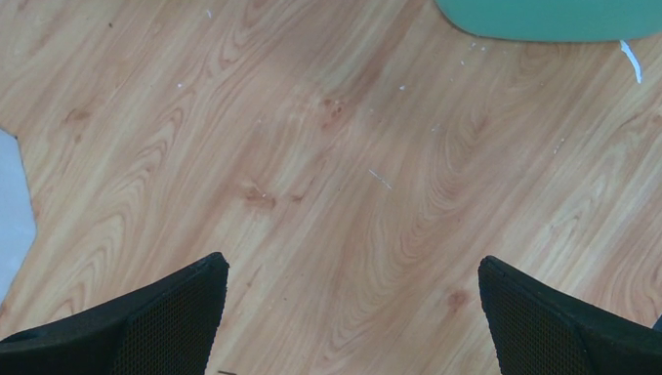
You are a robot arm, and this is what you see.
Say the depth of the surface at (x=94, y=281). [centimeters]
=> Approximately 35.6 centimeters.
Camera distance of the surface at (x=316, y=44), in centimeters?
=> Maybe 33.9 centimeters.
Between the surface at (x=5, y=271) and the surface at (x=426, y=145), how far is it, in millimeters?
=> I'd say 362 millimeters.
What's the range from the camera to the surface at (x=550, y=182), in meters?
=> Roughly 0.290 meters from the viewpoint.
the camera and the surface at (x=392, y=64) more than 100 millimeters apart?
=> Yes.
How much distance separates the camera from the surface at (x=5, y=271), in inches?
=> The surface at (x=5, y=271) sits about 14.2 inches away.
